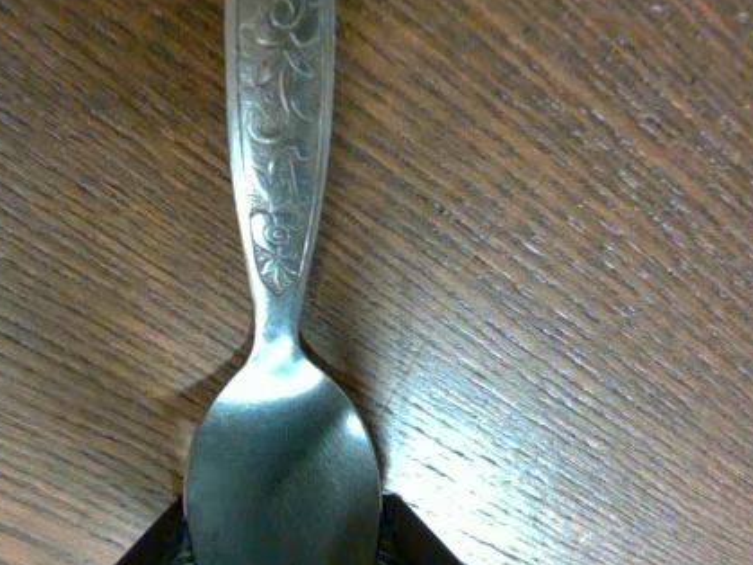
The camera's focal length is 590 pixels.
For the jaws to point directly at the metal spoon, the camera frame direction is up.
